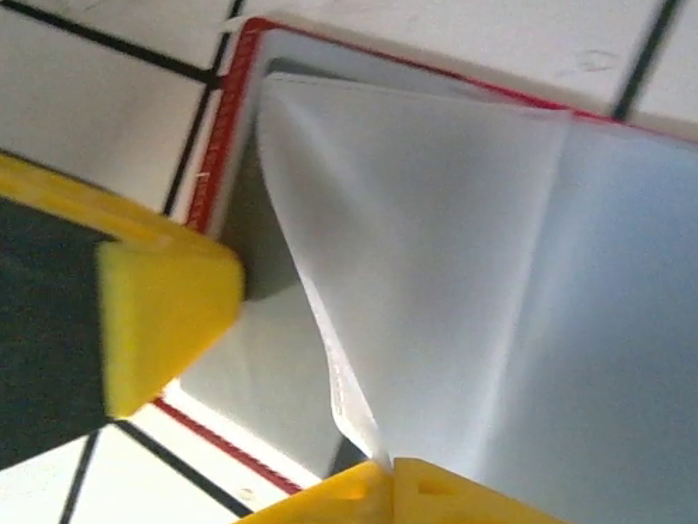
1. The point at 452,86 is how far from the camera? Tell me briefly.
Somewhere near 12.3 centimetres.
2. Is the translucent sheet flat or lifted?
Lifted
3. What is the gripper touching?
The yellow gripper tips are pinching the corner of a translucent plastic sheet.
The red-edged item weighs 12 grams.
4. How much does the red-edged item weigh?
The red-edged item weighs 12 grams.
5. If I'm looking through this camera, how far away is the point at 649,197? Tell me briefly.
9.7 centimetres or so.
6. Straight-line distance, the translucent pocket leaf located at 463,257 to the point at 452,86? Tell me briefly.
3.8 centimetres
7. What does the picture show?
A yellow gripper pulls up the corner of a translucent plastic sheet on a red-edged item lying on a white surface with black lines.
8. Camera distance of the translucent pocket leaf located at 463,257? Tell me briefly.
Somewhere near 11.3 centimetres.
